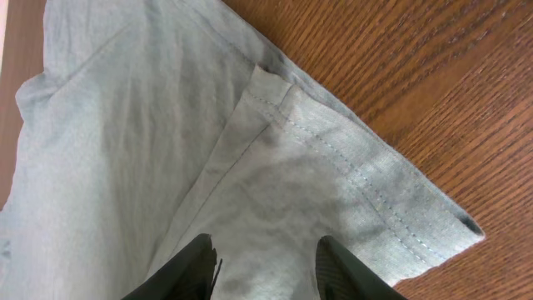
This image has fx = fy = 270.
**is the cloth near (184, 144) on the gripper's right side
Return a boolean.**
false

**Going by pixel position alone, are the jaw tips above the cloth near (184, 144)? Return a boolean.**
false

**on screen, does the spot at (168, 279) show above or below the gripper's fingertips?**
below

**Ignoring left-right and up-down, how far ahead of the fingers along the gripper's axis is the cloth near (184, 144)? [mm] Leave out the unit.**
99

